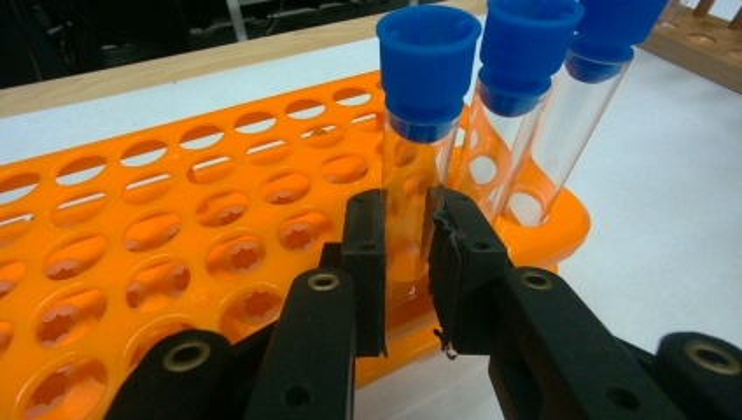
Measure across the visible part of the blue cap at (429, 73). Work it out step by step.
Actual size ≈ 1.3 cm
Opposite edges: (382, 73), (471, 73)
Apparent size = 471 - 382 = 89 px
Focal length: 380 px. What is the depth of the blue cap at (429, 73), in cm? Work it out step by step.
Depth = focal length * actual size / apparent size = 380 * 1.3 / 89 = 5.6 cm
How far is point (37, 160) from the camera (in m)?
0.146
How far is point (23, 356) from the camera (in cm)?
9.5
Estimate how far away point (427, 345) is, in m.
0.121
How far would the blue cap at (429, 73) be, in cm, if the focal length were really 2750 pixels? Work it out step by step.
Depth = focal length * actual size / apparent size = 2750 * 1.3 / 89 = 40.2 cm
